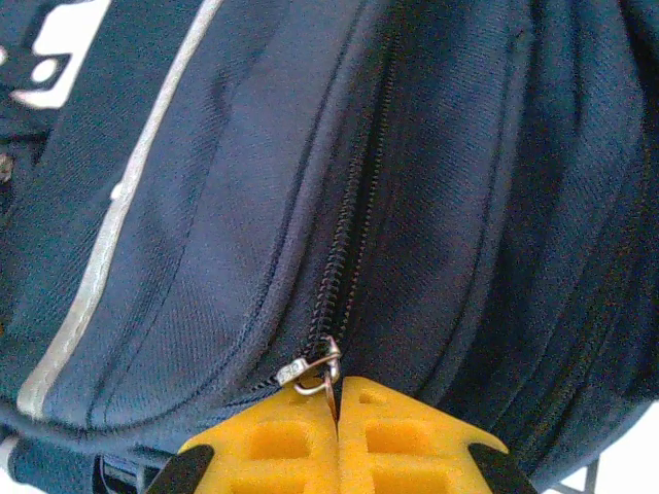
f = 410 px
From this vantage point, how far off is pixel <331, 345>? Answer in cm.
approx. 9 cm
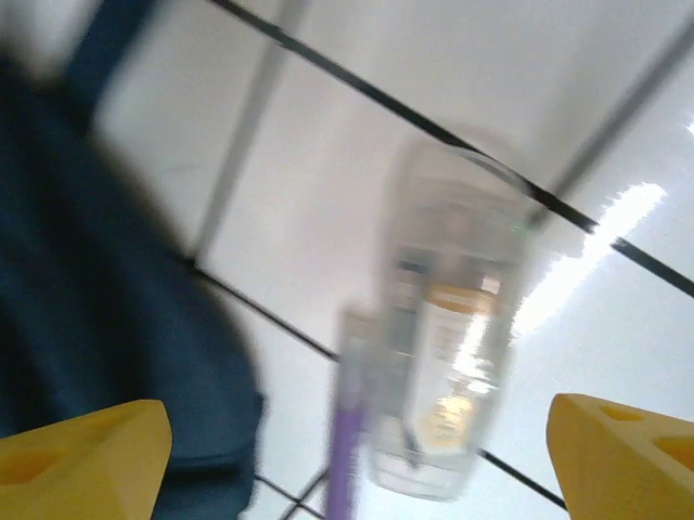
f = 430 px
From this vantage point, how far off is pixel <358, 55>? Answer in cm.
approx. 13 cm
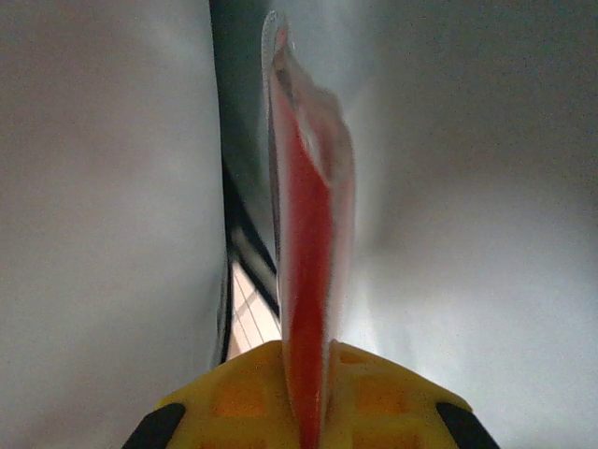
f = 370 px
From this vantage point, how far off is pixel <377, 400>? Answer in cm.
approx. 7 cm
